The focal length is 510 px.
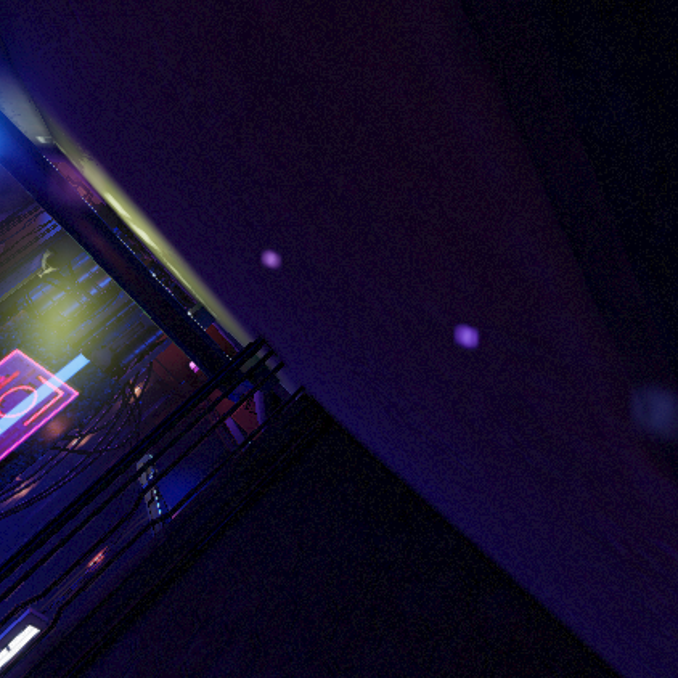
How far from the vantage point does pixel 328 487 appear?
4.88 meters

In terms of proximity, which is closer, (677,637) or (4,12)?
(677,637)

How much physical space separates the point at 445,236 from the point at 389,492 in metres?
3.96

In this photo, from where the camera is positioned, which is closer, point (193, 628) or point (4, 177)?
point (193, 628)

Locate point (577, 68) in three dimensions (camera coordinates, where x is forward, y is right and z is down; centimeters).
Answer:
(43, 21, -24)

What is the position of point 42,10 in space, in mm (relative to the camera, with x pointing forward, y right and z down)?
(1753, -1049, -1169)

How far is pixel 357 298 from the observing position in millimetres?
1307

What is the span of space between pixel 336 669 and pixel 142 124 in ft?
11.5

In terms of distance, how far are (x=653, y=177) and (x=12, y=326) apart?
1775cm

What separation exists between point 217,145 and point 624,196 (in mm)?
1043

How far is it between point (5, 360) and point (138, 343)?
13.5 ft

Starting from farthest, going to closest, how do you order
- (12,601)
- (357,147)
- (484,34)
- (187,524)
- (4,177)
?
(12,601) > (4,177) > (187,524) > (357,147) > (484,34)

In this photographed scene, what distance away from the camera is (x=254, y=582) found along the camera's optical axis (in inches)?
180

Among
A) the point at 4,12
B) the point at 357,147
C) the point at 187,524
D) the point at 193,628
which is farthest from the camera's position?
the point at 187,524

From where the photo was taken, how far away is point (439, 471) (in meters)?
2.37

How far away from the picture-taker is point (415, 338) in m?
1.18

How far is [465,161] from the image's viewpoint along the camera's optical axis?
0.55 m

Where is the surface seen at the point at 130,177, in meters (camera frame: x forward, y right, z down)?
(3.64, -1.49, -1.17)

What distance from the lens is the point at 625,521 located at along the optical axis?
3.26 ft

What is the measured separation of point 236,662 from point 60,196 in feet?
17.7

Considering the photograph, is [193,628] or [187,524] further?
[187,524]

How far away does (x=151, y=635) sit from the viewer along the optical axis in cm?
484

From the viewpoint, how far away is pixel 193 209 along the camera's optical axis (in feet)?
7.89
